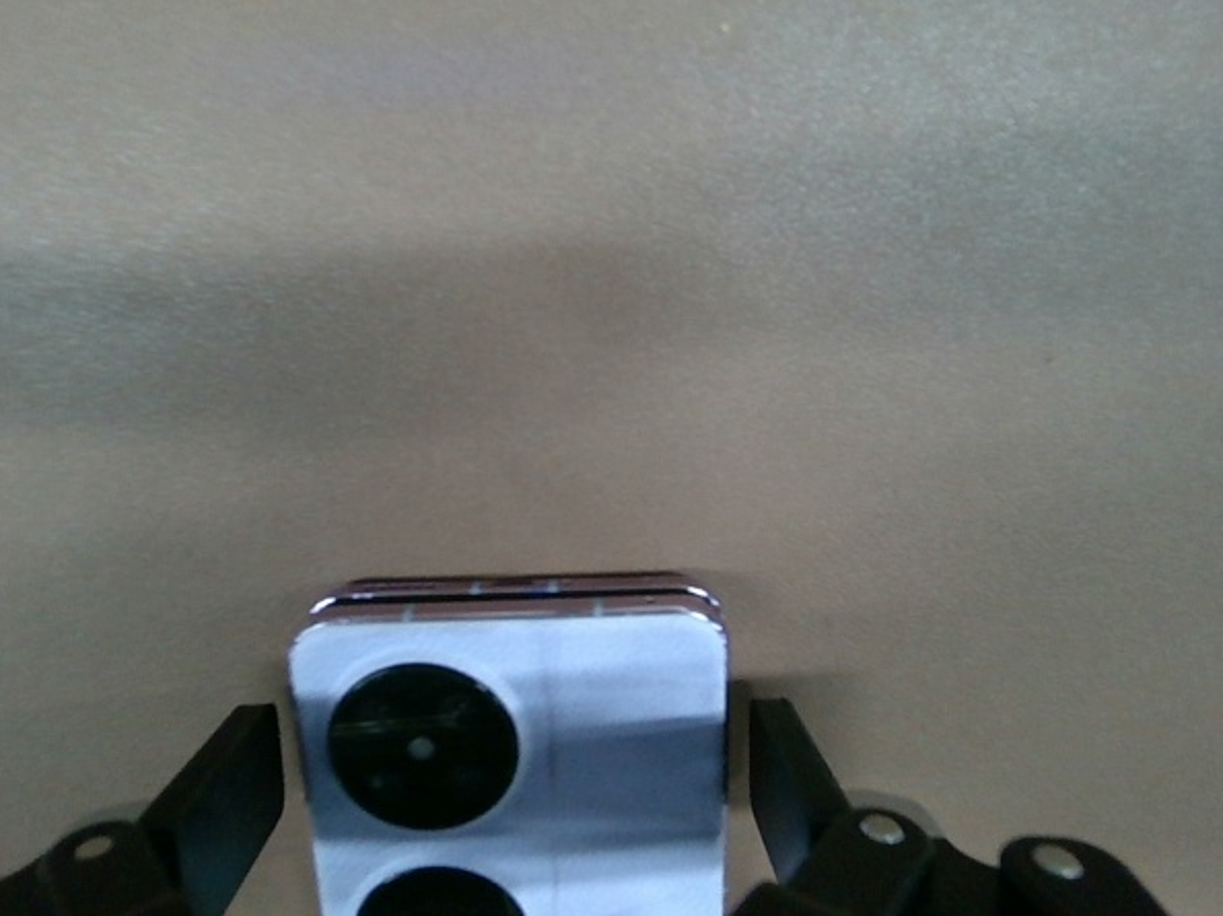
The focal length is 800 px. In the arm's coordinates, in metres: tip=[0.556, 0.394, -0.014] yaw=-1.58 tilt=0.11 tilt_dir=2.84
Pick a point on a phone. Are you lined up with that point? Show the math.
Phone: pixel (507, 742)
Going straight down, the gripper lands at: (516, 715)
Gap right in the picture ~ 0.002 m
Gap up in the picture ~ 0.014 m (measured parallel to the ground, though from here the point appears below the landing spot)
Picture right, in the arm's axes = (cos(yaw), sin(yaw)) = (cos(-1.58), sin(-1.58)) = (-0.009, -1.000)
Picture up, in the arm's axes = (-sin(yaw), cos(yaw)) = (1.000, -0.009)
Move = gap right * picture right + gap up * picture up = 0.002 * (-0.009, -1.000) + 0.014 * (1.000, -0.009) = (0.014, -0.002) m
Target = tip + move = (0.556, 0.394) + (0.014, -0.002) = (0.570, 0.392) m
Distance to move = sqrt(0.014**2 + (-0.002)**2) = 0.014 m
Lined up (within 0.02 m)? 0.014 < 0.02, so yes
